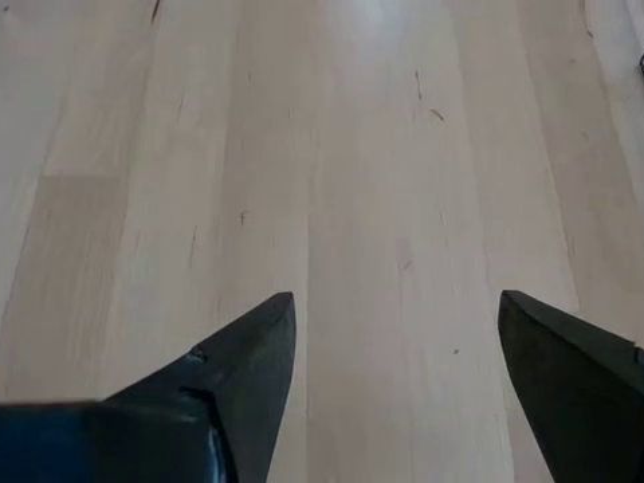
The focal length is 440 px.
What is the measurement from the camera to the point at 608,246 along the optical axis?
9.01 inches

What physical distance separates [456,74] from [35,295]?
26.2cm

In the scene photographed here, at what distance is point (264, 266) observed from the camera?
222 mm

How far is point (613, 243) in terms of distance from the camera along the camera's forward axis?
0.229 meters

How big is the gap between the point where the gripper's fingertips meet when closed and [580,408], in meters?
0.047

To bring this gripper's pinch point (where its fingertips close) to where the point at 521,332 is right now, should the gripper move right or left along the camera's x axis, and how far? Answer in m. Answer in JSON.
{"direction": "right", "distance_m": 0.024}

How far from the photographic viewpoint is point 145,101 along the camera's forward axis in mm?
256

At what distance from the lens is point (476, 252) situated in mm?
226

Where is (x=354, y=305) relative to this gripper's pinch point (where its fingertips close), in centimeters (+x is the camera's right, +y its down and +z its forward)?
(-0.2, 1.3, 10.7)

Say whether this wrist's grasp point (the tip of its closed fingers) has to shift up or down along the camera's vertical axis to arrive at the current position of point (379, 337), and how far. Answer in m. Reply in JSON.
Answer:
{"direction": "down", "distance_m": 0.028}

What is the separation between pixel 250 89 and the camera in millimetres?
261

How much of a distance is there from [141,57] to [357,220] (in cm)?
16.6

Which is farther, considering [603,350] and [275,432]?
[275,432]

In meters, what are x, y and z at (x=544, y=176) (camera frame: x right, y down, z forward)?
(0.129, -0.038, 0.244)

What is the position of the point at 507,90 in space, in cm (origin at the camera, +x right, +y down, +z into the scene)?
(11.7, -9.5, 26.5)

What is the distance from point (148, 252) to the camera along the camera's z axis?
0.223 m

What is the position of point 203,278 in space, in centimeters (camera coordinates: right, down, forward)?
(-5.8, 1.8, 21.9)

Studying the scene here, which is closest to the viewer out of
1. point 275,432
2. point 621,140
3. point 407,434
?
point 275,432

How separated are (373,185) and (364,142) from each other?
0.028m

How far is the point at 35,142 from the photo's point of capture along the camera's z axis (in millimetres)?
245

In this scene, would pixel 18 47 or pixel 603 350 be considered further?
pixel 18 47

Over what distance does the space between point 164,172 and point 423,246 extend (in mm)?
144

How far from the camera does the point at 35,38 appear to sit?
0.271 metres

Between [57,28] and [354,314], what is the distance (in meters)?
0.249

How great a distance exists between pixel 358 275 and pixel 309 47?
15.1 centimetres

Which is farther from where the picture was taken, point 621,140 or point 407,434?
point 621,140

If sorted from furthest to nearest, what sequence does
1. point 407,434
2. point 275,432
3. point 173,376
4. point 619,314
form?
point 619,314, point 407,434, point 275,432, point 173,376
